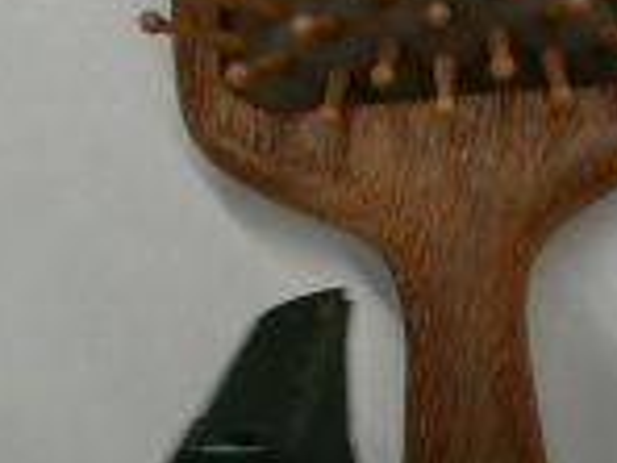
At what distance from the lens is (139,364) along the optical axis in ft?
0.48

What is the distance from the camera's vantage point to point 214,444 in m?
0.07

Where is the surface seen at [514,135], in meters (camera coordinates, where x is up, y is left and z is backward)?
(0.014, -0.030, -0.131)

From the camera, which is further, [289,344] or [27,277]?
[27,277]

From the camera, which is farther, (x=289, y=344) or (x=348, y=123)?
(x=348, y=123)

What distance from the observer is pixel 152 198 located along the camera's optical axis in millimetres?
153

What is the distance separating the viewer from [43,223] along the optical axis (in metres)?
0.15

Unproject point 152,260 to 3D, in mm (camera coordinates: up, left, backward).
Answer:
(-5, 24, -150)

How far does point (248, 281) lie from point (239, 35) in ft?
0.12

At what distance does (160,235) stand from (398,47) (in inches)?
1.90

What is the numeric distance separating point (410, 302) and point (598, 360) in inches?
1.22

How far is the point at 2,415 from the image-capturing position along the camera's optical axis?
0.15m

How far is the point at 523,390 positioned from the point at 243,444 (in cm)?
5.8

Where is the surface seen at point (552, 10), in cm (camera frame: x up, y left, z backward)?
(3.1, -3.5, -12.8)

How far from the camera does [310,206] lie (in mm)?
136

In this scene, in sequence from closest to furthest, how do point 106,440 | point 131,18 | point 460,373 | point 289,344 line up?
point 289,344 → point 460,373 → point 106,440 → point 131,18

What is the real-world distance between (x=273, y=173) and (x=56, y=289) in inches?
1.62

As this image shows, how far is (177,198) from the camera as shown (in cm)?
15.2

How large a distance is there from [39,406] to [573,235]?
0.284 feet

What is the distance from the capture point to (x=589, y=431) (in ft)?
0.42

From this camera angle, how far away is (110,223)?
0.501ft

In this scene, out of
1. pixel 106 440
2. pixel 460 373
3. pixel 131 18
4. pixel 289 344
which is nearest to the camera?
pixel 289 344

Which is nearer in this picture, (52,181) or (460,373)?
(460,373)
